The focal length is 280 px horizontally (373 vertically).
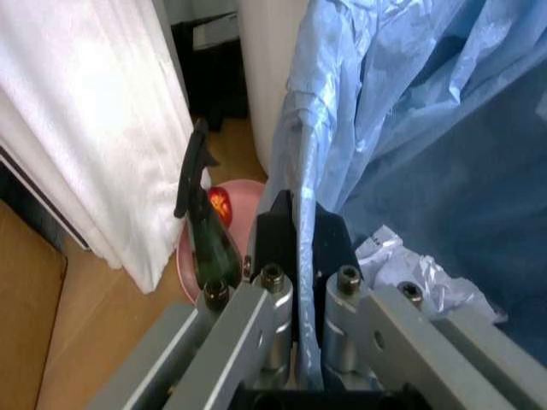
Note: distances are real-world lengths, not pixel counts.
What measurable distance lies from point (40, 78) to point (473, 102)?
0.408 metres

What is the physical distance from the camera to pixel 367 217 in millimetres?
261

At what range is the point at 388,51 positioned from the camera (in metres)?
0.149

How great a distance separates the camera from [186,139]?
1.619 ft

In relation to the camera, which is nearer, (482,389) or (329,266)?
(482,389)

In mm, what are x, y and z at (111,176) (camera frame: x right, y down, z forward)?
(-236, -34, 407)

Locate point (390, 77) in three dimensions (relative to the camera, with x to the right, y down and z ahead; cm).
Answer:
(6.7, -5.6, 15.7)

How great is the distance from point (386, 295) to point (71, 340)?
59.8cm

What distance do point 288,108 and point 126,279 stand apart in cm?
53.7

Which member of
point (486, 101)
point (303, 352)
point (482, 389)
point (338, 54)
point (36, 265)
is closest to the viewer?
point (482, 389)

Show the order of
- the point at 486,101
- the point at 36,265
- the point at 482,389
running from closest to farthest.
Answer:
the point at 482,389 → the point at 486,101 → the point at 36,265

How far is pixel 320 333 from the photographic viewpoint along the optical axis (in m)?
0.097

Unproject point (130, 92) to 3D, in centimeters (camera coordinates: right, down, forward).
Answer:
(-19.8, -12.0, 38.6)

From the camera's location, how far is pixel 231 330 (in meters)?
0.072

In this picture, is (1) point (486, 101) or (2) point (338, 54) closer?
(2) point (338, 54)

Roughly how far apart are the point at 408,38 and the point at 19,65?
14.23 inches

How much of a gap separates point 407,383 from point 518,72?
7.27 inches

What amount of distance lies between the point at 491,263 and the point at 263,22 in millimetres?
349

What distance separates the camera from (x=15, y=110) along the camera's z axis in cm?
33.3

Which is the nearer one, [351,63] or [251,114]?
[351,63]

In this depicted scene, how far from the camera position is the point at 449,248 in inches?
10.05

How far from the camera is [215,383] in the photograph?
0.199ft

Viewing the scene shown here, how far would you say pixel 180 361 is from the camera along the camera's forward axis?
7.5 centimetres
